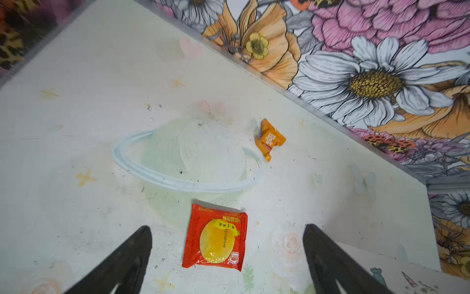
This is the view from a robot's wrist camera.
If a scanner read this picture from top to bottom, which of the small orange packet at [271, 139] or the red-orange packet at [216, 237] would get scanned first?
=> the small orange packet
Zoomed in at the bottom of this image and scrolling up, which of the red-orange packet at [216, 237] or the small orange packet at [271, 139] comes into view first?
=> the red-orange packet
